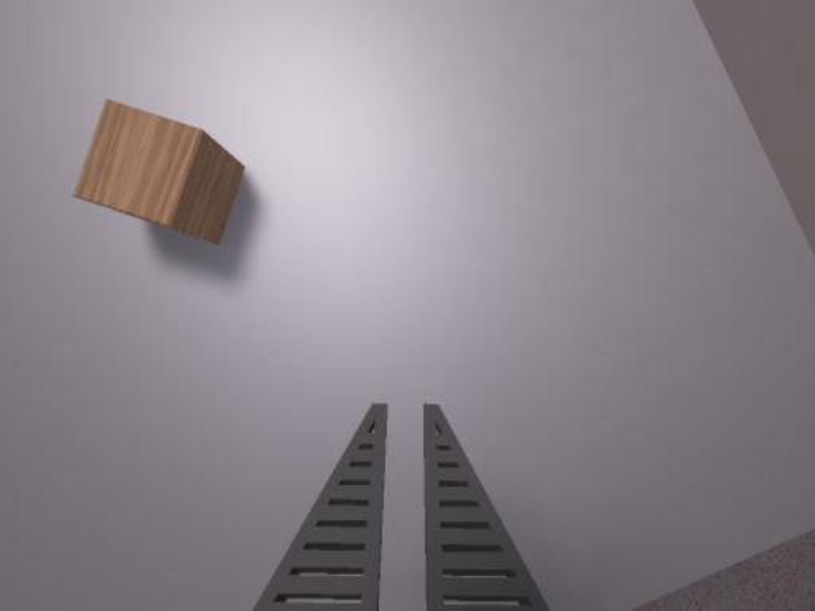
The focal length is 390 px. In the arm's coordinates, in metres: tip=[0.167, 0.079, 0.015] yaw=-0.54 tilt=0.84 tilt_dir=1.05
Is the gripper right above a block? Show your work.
Block: at (159, 172)
Going straight down, the gripper lands at: (408, 361)
Error right in the picture ≈ -0.123 m
Error up in the picture ≈ 0.096 m
Picture right, in the arm's axes = (cos(yaw), sin(yaw)) = (cos(-0.54), sin(-0.54)) = (0.858, -0.514)
Picture up, in the arm's axes = (-sin(yaw), cos(yaw)) = (0.514, 0.858)
Move = error right · picture right + error up · picture up = -0.123 · (0.858, -0.514) + 0.096 · (0.514, 0.858) = (-0.056, 0.146) m
Target = tip + move = (0.167, 0.079) + (-0.056, 0.146) = (0.111, 0.225) m
Distance to move = √((-0.056)² + 0.146²) = 0.156 m
Lined up (within 0.02 m)? 0.156 ≥ 0.02, so no
